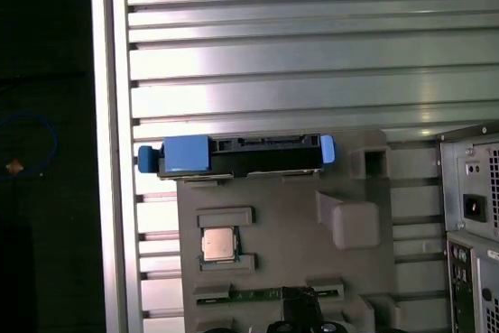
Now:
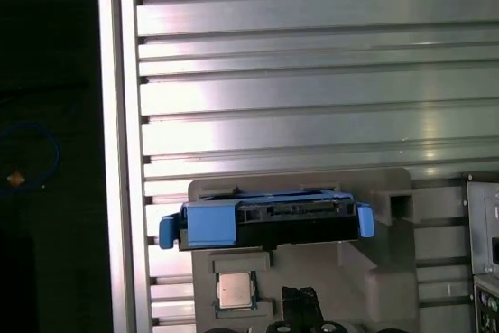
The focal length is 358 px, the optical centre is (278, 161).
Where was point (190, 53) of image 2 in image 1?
[180, 21]
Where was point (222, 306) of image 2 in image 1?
[206, 258]
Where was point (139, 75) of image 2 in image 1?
[129, 42]
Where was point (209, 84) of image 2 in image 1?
[198, 50]
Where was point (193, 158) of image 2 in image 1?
[180, 121]
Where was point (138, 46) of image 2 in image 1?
[128, 14]
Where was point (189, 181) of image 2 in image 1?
hidden
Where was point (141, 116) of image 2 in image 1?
[130, 81]
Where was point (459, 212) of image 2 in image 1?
[434, 172]
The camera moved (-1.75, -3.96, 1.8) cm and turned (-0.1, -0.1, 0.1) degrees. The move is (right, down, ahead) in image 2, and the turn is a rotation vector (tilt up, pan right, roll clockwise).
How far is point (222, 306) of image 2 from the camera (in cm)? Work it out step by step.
Same point in image 1: (206, 258)
Lens distortion: small
Corrected for the turn = (206, 258) rotated by (0.1, 0.1, -0.1) degrees = (207, 257)
Parallax in y = 257 - 306 = -49 px
Pixels from centre = 257 - 161 = 96 px
Depth = (focal length × move down - pixels from centre × move ahead) / parallax = (358 × (-3.96) - 96 × 1.8) / (-49) = (-1417.68 - 172.8) / (-49) = -1590.48 / (-49) = 32.5 cm
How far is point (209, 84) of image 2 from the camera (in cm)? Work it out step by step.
Same point in image 1: (198, 50)
Lens distortion: small
Corrected for the turn = (198, 50) rotated by (0.1, 0.1, -0.1) degrees = (198, 49)
Parallax in y = 49 - 84 = -35 px
Pixels from centre = 49 - 161 = -112 px
Depth = (focal length × move down - pixels from centre × move ahead) / parallax = (358 × (-3.96) - (-112) × 1.8) / (-35) = (-1417.68 - (-201.6)) / (-35) = -1216.08 / (-35) = 34.7 cm
